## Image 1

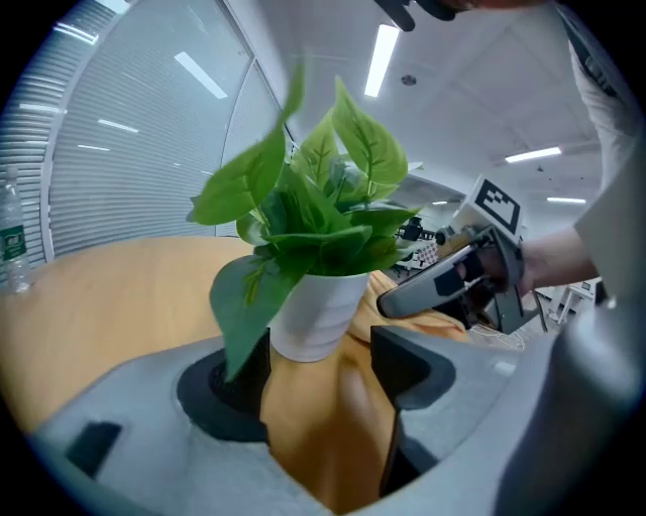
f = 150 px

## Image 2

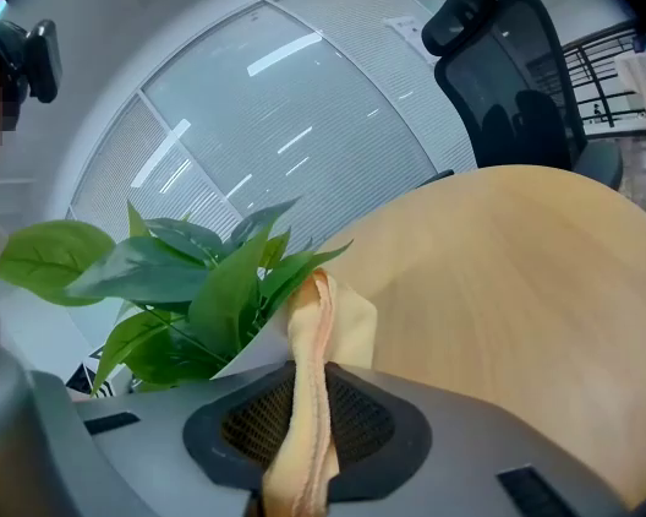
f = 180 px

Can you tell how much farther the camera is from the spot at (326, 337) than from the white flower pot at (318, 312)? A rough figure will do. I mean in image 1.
1 inch.
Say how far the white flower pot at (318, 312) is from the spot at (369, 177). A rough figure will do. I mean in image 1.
4 inches.
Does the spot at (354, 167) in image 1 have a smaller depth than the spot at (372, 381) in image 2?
No.
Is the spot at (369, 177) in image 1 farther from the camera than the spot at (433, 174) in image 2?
No.
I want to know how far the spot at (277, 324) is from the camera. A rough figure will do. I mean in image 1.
5 inches.
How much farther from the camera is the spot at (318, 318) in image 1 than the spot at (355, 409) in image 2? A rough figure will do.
1 inch.
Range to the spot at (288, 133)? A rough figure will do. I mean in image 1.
90 inches.
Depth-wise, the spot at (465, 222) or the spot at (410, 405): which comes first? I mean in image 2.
The spot at (410, 405).
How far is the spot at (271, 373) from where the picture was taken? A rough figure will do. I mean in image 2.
3 inches.
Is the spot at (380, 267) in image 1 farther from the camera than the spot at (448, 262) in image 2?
No.
